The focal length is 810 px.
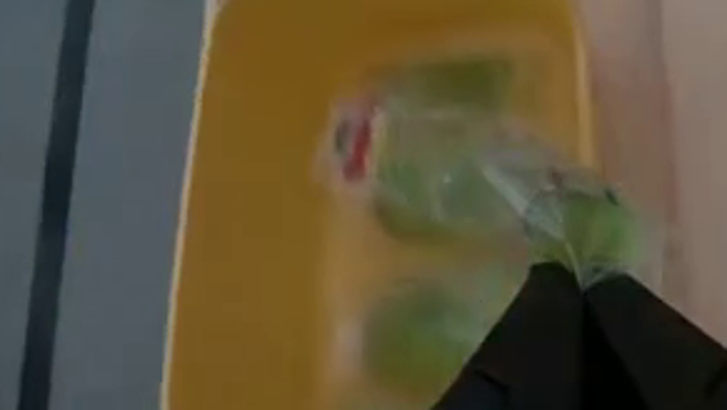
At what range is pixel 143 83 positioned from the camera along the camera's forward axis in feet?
4.97

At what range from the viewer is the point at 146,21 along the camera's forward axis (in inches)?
60.98

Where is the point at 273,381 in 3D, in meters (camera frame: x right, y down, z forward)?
(-0.024, 0.048, 0.231)

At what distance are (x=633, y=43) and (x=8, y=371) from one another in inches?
59.29

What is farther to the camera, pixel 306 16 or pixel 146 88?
pixel 146 88

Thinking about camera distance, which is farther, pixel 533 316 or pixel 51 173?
pixel 51 173

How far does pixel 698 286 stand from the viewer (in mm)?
209

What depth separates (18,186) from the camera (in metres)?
1.62

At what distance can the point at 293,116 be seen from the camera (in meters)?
0.25

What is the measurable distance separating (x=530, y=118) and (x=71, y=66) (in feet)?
5.01

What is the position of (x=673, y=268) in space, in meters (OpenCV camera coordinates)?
(0.085, 0.018, 0.214)

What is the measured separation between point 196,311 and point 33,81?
5.188ft

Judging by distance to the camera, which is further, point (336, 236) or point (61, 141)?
point (61, 141)

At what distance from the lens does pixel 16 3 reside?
68.57 inches

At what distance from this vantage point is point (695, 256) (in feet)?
0.69

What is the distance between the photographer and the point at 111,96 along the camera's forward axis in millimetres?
1550

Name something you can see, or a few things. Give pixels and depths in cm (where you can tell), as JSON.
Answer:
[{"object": "yellow bin", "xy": [263, 206], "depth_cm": 24.1}, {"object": "pale green candy", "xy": [545, 206]}]

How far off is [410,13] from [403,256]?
75mm
